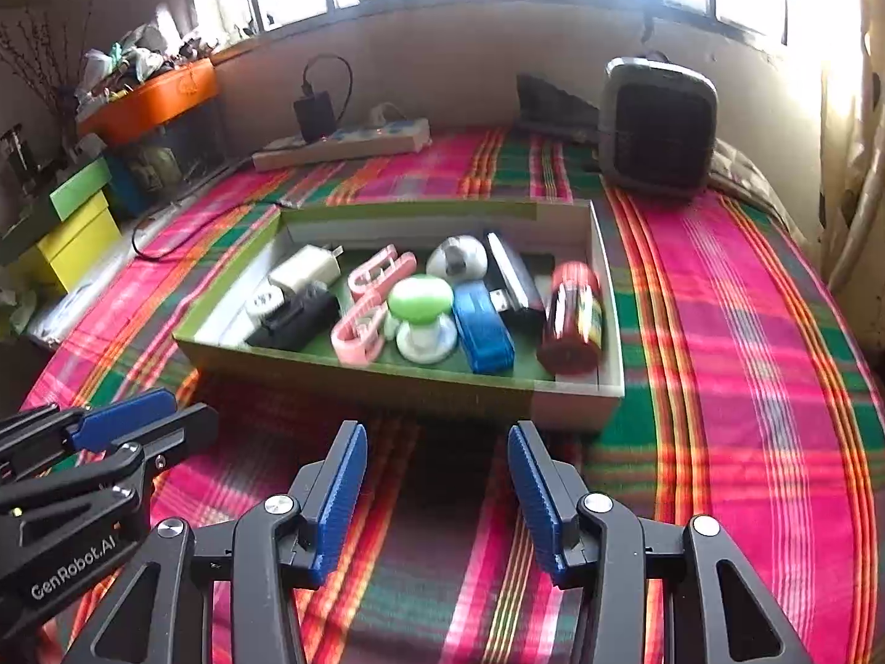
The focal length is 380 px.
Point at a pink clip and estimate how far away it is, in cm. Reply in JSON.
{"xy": [383, 271], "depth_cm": 23.3}
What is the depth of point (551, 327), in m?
0.173
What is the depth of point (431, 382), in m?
0.152
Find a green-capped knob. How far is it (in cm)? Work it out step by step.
Position in the image: (417, 299)
Edge pixels: (387, 300), (452, 300)
Span in pixels = 452 - 387 = 65 px
True span ≈ 3.3 cm
Distance = focal length * true span / span in pixels = 380 * 3.3 / 65 = 19.3 cm
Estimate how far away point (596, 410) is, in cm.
14.5
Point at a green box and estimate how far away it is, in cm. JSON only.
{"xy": [558, 232], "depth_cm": 24.3}
